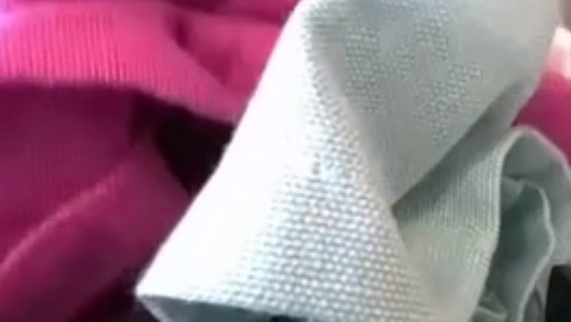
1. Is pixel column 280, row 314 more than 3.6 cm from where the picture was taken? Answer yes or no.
Yes
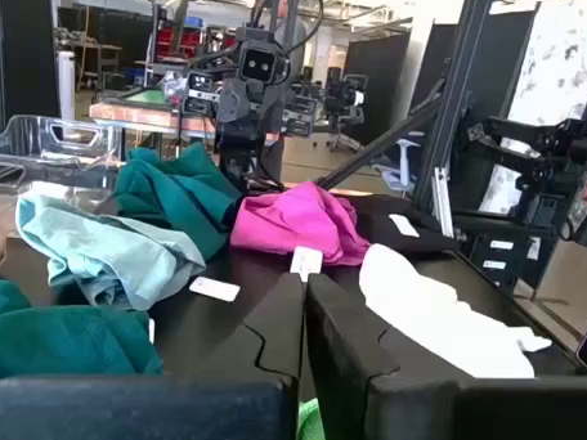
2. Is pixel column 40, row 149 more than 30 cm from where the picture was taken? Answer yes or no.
Yes
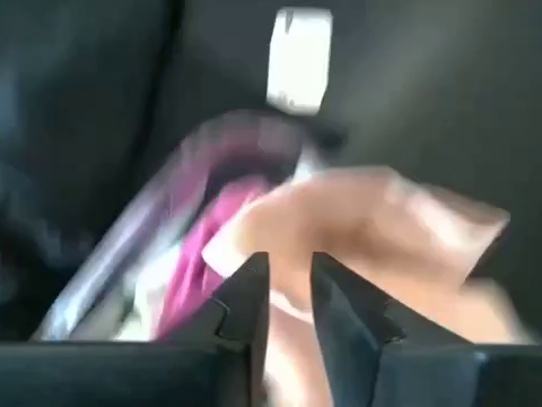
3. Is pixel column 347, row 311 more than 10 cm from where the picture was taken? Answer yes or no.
No
